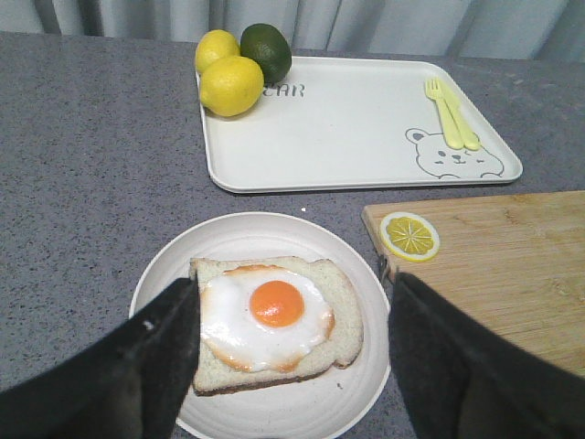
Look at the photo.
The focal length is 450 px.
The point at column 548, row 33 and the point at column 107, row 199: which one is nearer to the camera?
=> the point at column 107, row 199
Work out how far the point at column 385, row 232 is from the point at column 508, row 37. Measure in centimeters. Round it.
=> around 58 cm
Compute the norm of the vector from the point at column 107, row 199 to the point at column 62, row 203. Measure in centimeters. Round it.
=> around 4 cm
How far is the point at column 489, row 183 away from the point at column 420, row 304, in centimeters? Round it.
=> around 48 cm
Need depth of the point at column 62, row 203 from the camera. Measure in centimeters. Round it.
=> around 41 cm
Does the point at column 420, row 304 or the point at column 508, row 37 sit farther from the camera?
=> the point at column 508, row 37
